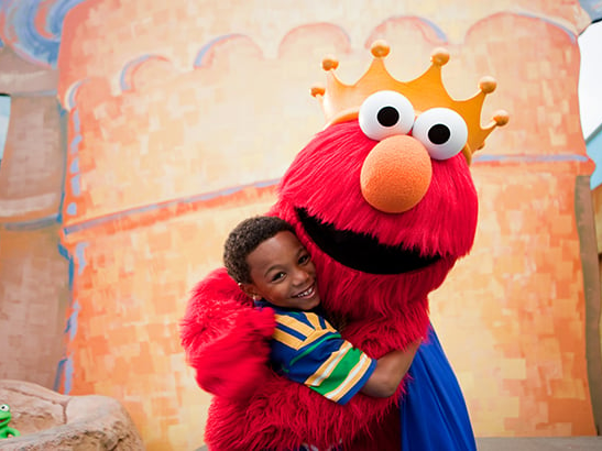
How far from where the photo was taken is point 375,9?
235cm

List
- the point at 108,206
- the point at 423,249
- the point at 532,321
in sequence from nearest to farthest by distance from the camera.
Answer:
the point at 423,249, the point at 532,321, the point at 108,206

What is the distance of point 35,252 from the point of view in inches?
105

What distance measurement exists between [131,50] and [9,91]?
772 mm

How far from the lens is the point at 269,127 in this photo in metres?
2.37

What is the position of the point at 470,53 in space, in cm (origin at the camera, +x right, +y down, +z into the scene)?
(72, -73, 225)

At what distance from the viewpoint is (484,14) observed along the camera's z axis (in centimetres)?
227

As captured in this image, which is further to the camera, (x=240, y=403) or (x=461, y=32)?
(x=461, y=32)

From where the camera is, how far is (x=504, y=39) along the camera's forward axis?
7.33 feet

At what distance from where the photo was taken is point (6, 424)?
1.94 m

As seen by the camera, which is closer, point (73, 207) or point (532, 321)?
point (532, 321)

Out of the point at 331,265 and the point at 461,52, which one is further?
the point at 461,52

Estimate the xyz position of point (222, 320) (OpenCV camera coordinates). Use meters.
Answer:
(-0.12, 0.15, 0.84)

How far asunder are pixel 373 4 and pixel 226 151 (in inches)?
36.2

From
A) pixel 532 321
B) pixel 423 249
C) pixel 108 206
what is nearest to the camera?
pixel 423 249

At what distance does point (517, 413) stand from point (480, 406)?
138mm

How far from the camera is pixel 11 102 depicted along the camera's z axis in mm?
2861

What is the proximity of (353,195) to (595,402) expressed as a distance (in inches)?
68.3

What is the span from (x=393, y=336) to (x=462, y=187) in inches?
10.0

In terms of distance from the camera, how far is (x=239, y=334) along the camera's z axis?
79cm

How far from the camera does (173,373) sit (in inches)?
91.4

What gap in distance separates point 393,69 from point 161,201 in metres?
1.19

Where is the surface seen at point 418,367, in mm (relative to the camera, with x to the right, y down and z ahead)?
(201, 243, 905)
